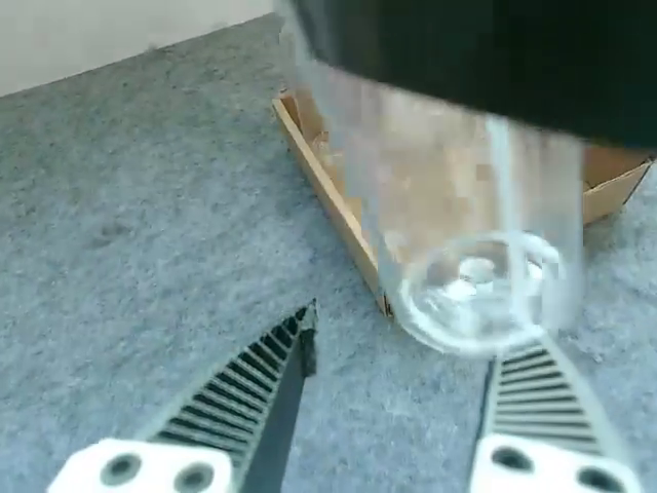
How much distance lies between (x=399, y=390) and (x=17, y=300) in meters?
0.24

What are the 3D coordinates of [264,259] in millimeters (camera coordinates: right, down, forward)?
(-38, 8, 276)

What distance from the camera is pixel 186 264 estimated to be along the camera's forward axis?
0.28 m

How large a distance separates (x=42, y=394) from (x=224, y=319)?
0.338ft

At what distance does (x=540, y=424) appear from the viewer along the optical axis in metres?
0.08

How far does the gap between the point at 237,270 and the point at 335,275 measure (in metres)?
0.06

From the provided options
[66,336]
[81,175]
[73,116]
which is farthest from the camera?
[73,116]

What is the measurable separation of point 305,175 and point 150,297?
120 mm

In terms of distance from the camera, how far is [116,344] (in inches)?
10.17

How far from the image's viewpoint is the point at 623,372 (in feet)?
0.70

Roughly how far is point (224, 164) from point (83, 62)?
0.642ft

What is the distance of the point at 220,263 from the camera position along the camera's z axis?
0.28 meters

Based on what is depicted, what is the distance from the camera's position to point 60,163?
35.0 cm

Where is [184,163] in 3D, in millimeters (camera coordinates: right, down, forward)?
(-103, -58, 331)

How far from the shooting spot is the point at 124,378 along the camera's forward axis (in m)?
0.25

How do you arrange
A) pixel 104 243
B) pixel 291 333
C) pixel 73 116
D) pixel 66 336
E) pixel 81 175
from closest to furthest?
pixel 291 333 → pixel 66 336 → pixel 104 243 → pixel 81 175 → pixel 73 116

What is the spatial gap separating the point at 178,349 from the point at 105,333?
4.7cm

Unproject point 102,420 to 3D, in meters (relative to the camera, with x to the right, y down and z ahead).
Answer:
(-0.115, 0.089, 0.236)

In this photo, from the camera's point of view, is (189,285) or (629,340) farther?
(189,285)

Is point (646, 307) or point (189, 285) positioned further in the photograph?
point (189, 285)

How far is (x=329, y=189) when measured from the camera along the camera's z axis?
244 millimetres

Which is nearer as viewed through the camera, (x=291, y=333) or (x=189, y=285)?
(x=291, y=333)

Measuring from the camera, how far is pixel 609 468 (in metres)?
0.07
